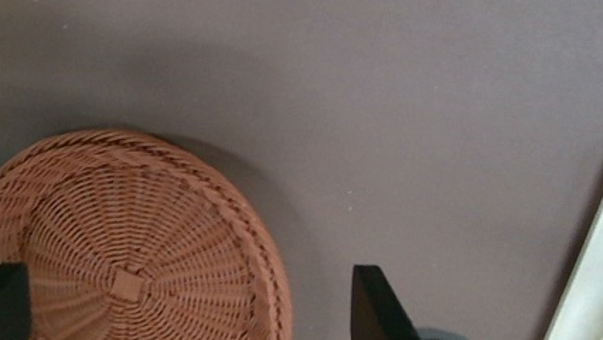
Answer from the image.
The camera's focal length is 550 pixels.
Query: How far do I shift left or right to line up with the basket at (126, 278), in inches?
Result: 3.3 in left, approximately.
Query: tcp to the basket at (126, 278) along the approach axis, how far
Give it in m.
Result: That'd be 0.300 m.
